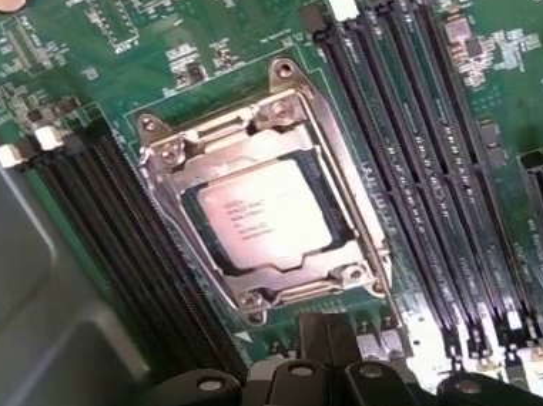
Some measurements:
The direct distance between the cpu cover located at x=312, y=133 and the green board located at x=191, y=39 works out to 53 millimeters.
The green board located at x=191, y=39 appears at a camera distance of 190 millimeters.
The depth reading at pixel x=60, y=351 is 229 millimeters.
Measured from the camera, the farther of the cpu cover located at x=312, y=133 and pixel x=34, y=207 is pixel x=34, y=207.
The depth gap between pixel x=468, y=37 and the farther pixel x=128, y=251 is 63 millimeters.
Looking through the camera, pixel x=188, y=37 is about 190 millimeters away.
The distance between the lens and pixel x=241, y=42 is 188 millimeters.
